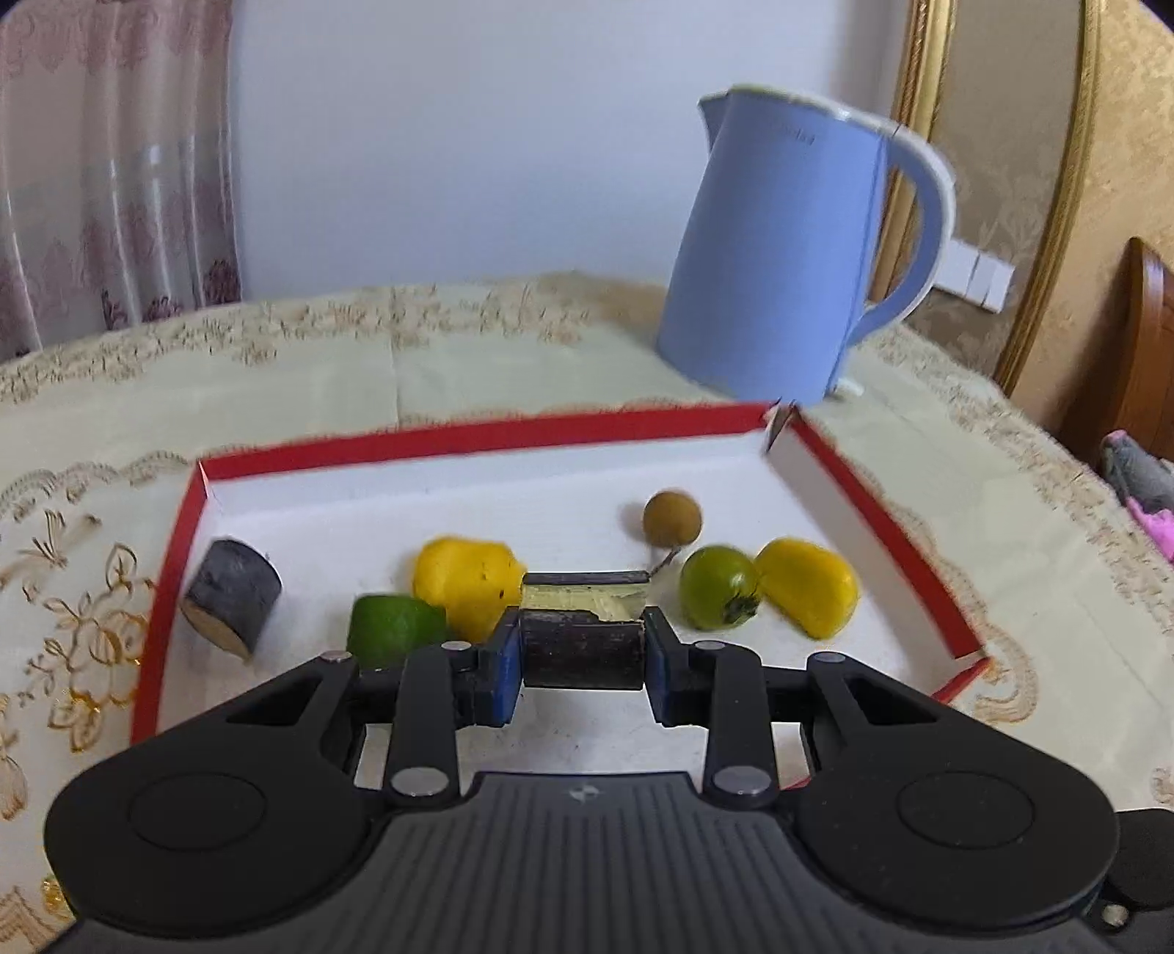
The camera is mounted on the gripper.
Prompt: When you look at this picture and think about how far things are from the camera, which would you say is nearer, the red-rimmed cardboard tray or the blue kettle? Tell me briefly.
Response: Going with the red-rimmed cardboard tray.

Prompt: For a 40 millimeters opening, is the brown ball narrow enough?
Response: Yes.

